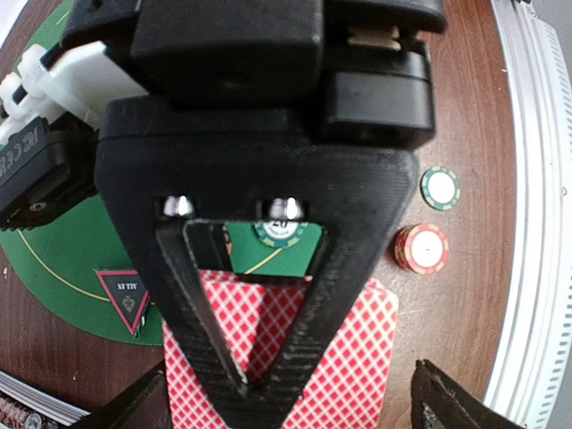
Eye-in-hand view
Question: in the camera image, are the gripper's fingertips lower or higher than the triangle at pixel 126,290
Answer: lower

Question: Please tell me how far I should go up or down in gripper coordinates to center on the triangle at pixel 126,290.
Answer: 0.052 m down

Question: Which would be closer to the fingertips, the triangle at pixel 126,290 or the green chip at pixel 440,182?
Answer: the triangle

